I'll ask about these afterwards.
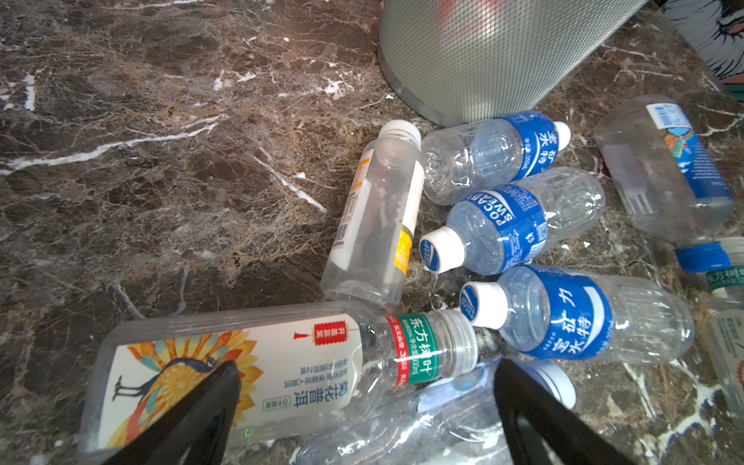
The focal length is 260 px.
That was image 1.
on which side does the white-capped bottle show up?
right

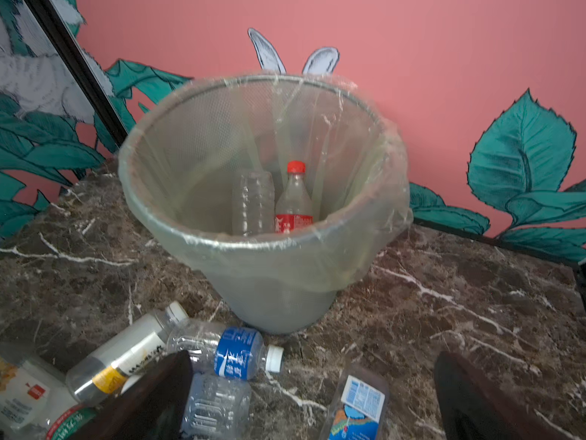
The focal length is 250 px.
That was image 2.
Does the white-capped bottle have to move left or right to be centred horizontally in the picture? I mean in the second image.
right

